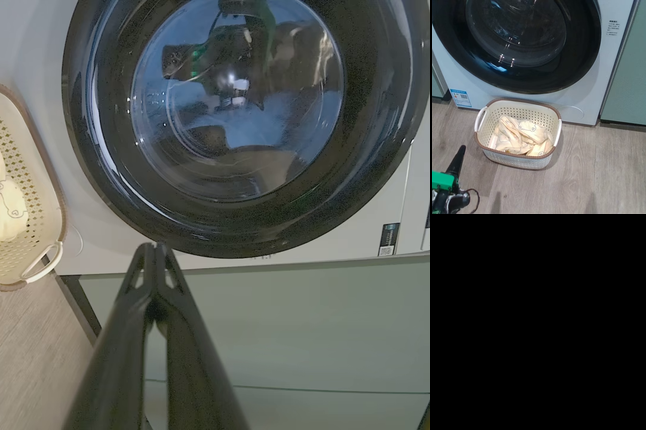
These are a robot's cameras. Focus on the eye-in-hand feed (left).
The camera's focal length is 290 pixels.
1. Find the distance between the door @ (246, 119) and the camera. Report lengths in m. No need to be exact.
The camera is 0.46 meters from the door @ (246, 119).
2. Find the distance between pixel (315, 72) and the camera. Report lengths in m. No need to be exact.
The camera is 0.42 meters from pixel (315, 72).
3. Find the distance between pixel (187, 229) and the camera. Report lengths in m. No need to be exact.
The camera is 0.51 meters from pixel (187, 229).
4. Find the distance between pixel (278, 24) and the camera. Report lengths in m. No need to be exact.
The camera is 0.40 meters from pixel (278, 24).
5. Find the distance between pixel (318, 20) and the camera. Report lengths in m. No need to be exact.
The camera is 0.39 meters from pixel (318, 20).
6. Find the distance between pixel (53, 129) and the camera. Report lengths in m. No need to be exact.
The camera is 0.46 meters from pixel (53, 129).
